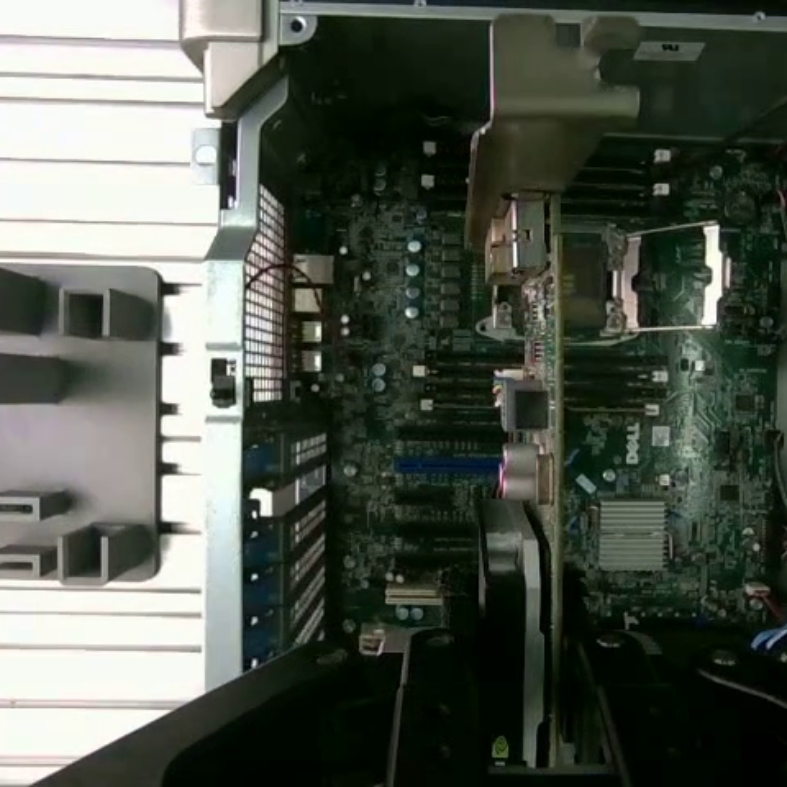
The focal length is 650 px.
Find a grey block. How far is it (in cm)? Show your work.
Position in the image: (97, 553)
Opposite edges: (58, 554), (153, 554)
Size in the image = 153 - 58 = 95 px
Physical size ≈ 5.6 cm
Distance from the camera = focal length * physical size / size in the image = 650 * 5.6 / 95 = 38.3 cm
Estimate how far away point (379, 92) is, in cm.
34.5
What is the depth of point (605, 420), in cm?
41.3
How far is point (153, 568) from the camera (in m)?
0.427
